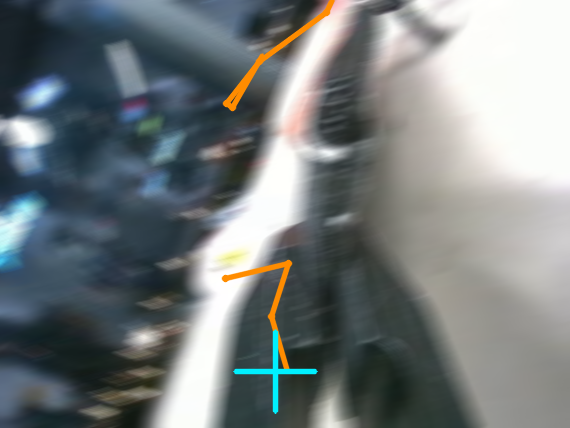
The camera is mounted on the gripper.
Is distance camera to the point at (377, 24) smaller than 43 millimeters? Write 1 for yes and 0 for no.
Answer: 0
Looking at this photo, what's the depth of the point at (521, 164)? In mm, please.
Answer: 107 millimeters.
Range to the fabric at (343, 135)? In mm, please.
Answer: 58 millimeters.
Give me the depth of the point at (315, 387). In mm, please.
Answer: 60 millimeters.
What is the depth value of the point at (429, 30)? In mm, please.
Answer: 193 millimeters.
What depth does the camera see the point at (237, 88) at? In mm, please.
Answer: 839 millimeters.
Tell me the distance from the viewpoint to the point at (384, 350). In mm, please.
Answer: 59 millimeters.
